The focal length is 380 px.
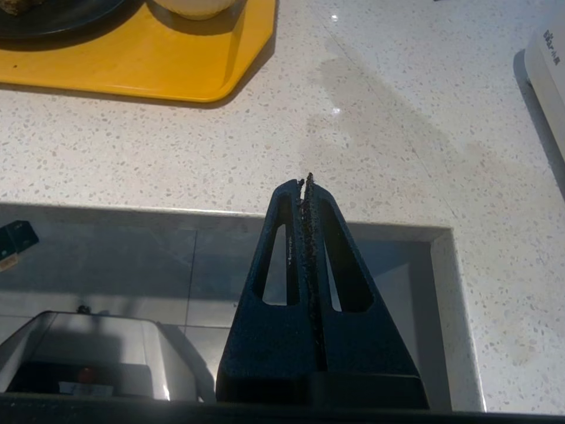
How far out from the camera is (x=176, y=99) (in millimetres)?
309

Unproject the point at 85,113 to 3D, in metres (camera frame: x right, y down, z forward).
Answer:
(-0.165, -0.082, 0.304)

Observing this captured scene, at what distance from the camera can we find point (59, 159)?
0.937 ft

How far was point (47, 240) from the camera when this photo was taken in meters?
1.11

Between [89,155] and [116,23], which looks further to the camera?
[116,23]

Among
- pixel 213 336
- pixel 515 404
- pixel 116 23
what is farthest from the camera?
pixel 213 336

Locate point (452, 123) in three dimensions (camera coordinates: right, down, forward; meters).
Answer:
(0.150, -0.078, 0.340)

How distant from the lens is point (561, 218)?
0.31 meters

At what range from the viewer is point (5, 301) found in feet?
3.35

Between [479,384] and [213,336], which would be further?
[213,336]

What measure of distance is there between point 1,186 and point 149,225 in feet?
0.38

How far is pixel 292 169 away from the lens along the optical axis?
304 millimetres

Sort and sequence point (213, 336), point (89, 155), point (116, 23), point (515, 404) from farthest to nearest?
point (213, 336)
point (116, 23)
point (89, 155)
point (515, 404)

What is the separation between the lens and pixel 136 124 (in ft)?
1.00

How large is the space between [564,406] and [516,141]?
0.21m

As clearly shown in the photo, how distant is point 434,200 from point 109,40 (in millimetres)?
317

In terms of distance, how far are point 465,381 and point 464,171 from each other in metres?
0.16

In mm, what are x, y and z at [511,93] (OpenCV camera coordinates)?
(214, -111, 361)

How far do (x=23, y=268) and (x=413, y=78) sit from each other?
1176 millimetres

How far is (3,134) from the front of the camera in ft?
0.95

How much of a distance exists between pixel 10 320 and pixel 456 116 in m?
1.20

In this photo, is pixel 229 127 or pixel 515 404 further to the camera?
pixel 229 127

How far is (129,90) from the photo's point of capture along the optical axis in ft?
1.01
